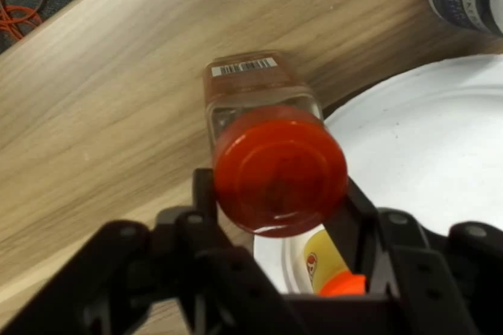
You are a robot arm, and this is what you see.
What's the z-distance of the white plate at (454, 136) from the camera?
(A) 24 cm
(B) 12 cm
A
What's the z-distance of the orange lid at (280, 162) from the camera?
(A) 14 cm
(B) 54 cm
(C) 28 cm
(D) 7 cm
A
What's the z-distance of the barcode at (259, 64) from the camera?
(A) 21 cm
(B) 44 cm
A
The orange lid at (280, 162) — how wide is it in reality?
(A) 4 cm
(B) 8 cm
A
